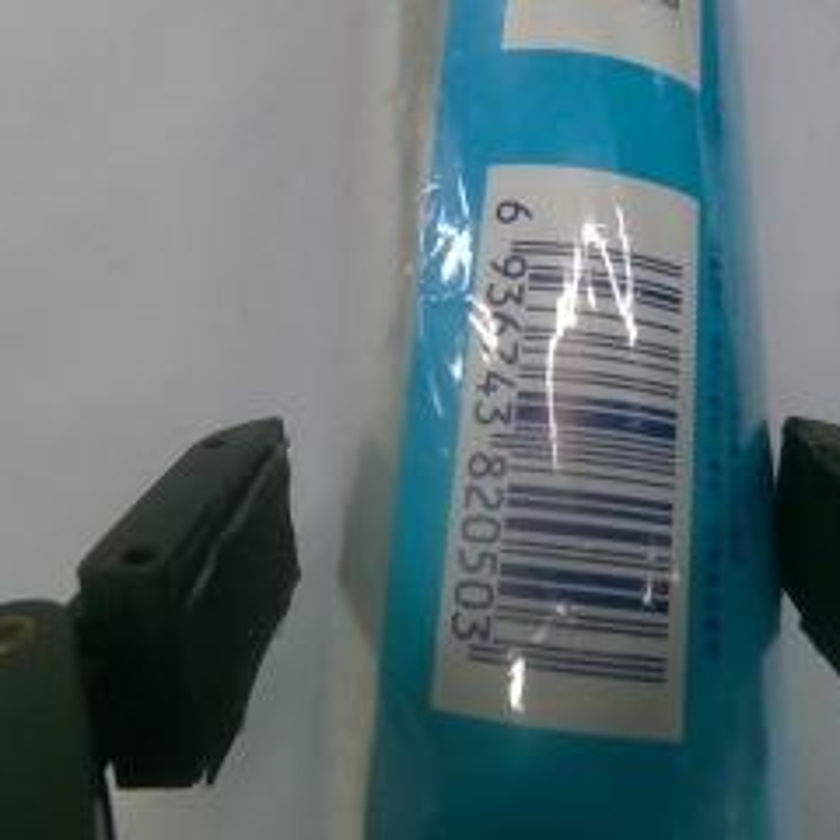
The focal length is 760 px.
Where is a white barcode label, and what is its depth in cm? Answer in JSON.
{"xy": [575, 456], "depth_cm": 7.6}
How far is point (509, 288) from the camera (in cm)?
8.0
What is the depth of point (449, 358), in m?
0.080
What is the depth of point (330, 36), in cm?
15.5
